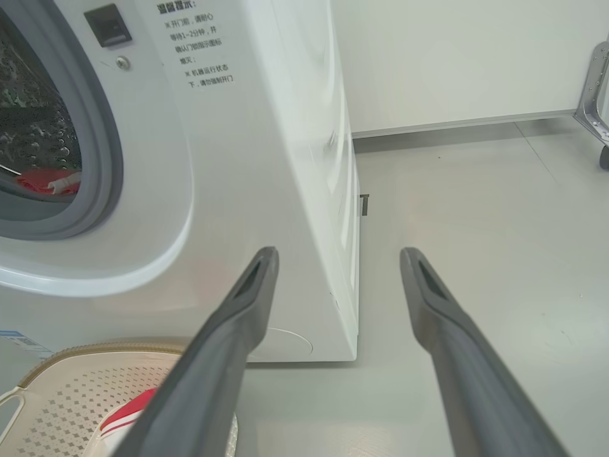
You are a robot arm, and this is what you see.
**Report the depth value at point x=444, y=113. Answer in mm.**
Roughly 806 mm

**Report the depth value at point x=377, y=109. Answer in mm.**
Roughly 833 mm

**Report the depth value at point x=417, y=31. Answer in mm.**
Roughly 705 mm

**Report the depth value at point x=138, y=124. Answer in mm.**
Roughly 252 mm

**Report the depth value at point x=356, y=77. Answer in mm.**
Roughly 791 mm

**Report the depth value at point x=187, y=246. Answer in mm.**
Roughly 309 mm

